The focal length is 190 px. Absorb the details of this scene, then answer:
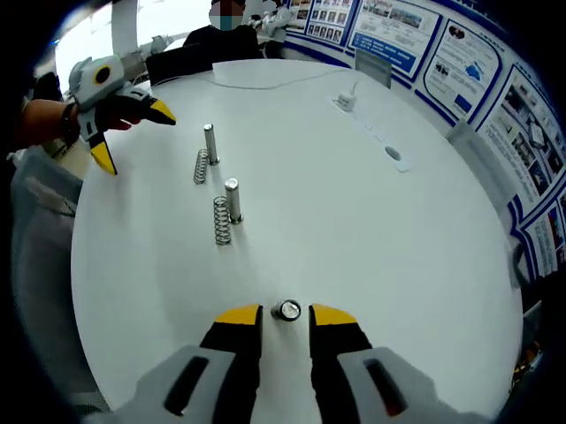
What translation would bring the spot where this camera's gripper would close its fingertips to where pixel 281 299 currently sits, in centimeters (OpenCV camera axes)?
(-0.8, 1.3, 3.6)

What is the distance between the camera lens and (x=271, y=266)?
0.578ft

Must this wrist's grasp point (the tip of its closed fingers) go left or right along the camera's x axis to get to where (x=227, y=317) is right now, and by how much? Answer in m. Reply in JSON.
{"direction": "left", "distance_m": 0.037}

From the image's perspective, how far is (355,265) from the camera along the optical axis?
19.0 cm

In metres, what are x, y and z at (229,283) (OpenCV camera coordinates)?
(-0.053, 0.061, 0.161)

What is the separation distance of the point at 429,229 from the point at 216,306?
12.52 inches

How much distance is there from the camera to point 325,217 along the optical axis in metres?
0.215

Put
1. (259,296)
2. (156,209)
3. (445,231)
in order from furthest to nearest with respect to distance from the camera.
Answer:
(445,231) → (156,209) → (259,296)

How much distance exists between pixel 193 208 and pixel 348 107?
1.288 ft

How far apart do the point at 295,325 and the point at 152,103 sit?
0.304m

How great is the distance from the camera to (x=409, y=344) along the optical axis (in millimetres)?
148

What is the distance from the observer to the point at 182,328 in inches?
5.10

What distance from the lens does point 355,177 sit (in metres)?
0.259

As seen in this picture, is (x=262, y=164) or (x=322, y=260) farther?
(x=262, y=164)

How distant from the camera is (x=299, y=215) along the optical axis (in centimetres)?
21.0

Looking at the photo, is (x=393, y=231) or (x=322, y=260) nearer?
(x=322, y=260)

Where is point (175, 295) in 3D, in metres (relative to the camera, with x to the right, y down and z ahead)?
(-0.105, 0.074, 0.143)

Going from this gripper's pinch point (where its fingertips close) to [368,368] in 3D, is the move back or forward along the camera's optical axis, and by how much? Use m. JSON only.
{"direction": "back", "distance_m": 0.080}

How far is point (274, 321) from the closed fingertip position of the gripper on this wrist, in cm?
4.3

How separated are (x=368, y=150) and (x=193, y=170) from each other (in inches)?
11.61

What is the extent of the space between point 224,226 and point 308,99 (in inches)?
14.51

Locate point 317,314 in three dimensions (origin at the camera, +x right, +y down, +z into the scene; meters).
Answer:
(0.017, 0.053, 0.092)

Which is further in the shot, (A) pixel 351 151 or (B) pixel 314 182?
(A) pixel 351 151

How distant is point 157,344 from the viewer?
114 mm

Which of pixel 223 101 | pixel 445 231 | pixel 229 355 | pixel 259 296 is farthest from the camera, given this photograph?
pixel 223 101

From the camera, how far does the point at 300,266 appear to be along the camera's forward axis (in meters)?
0.181

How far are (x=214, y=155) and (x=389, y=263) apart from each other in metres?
0.258
